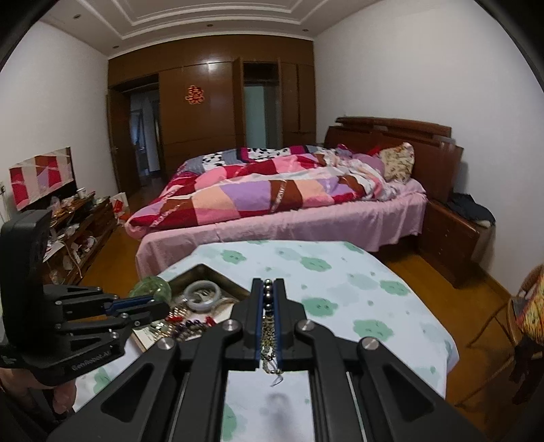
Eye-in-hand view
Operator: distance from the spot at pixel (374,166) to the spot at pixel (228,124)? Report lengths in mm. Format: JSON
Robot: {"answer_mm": 2438}
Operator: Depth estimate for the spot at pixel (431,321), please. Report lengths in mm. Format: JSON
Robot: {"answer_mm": 259}
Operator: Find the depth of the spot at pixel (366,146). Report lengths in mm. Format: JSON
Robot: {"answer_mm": 1928}
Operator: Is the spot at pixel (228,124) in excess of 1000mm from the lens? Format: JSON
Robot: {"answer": true}
